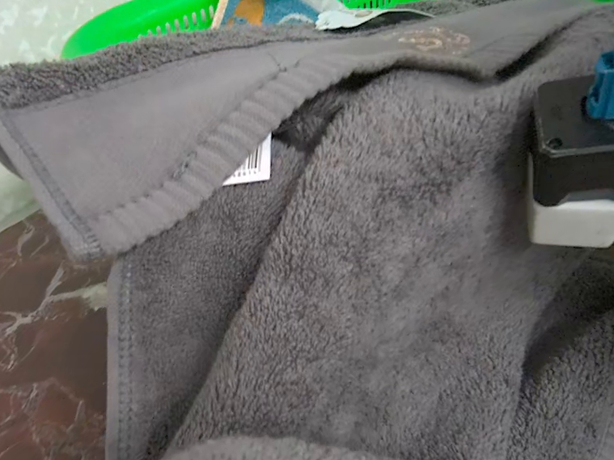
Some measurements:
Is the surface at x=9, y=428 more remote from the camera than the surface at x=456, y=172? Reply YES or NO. YES
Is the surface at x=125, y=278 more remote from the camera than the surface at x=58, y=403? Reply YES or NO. NO
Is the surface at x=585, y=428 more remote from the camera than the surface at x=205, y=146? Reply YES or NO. YES
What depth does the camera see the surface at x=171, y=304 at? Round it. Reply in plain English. Relative to the camera, the surface at x=171, y=304 sits at a depth of 17 centimetres.
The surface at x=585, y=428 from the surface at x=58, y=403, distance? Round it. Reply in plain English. Measured in 3D, the distance from the surface at x=585, y=428 to the surface at x=58, y=403 is 23 centimetres.
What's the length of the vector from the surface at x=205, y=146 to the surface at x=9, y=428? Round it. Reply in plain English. The segment joining the surface at x=205, y=146 and the surface at x=9, y=428 has a length of 18 centimetres.
